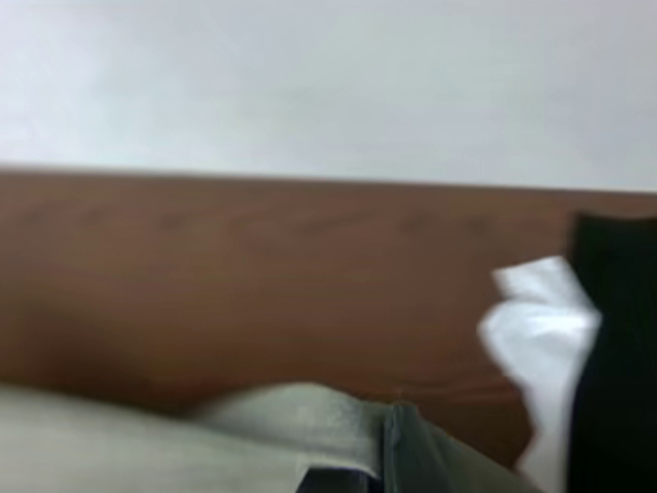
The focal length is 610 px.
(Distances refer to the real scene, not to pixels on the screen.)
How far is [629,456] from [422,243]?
36.1 cm

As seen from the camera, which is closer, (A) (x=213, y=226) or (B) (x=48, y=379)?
(B) (x=48, y=379)

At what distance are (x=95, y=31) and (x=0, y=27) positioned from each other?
126mm

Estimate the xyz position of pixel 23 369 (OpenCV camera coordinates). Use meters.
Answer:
(-0.337, 0.137, 0.711)

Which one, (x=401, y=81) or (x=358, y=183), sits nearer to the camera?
(x=401, y=81)

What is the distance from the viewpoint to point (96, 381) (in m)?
0.691

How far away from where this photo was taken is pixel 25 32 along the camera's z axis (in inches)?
31.76

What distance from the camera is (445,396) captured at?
2.086ft

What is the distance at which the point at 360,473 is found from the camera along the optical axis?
0.071 metres

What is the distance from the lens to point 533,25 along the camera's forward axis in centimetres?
68.8

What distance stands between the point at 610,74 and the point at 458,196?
25.6 cm

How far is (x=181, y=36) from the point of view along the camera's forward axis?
2.539 feet

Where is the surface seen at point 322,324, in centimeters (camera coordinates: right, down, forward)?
(-0.5, 9.0, 71.7)

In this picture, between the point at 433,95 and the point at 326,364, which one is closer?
the point at 326,364

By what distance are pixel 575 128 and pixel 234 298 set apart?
48.9 cm

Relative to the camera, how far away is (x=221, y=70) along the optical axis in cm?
79.8

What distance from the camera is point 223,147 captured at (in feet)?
2.921

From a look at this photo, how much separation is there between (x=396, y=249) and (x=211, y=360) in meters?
0.268

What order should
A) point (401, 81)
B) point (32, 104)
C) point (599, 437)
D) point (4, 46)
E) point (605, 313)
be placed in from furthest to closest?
point (32, 104), point (4, 46), point (401, 81), point (605, 313), point (599, 437)

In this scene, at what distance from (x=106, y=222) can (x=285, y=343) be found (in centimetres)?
34.3

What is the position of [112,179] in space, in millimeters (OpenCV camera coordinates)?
(-323, -102, 947)

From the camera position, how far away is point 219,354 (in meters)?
0.700

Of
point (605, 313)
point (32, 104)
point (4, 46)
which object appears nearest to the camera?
point (605, 313)
